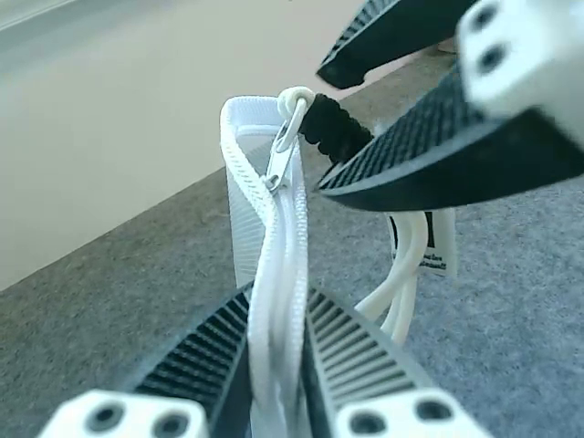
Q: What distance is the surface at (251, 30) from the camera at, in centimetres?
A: 53.8 centimetres from the camera.
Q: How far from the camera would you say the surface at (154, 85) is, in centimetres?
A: Close to 50.9 centimetres.
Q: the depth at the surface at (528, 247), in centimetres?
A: It's about 32.7 centimetres away.
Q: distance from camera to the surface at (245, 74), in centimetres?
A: 56.2 centimetres.
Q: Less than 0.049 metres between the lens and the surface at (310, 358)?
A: No.
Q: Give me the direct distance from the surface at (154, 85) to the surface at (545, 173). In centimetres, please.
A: That's roughly 50.5 centimetres.
